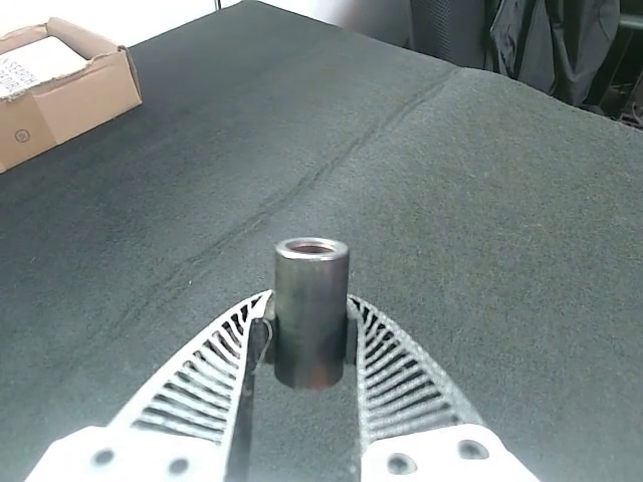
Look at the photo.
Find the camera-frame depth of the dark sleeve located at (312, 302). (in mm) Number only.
117
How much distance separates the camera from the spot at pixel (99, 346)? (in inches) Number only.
9.6
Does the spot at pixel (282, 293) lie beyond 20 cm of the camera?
no
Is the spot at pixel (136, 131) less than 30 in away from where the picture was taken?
yes
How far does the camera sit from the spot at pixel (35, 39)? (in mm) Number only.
415
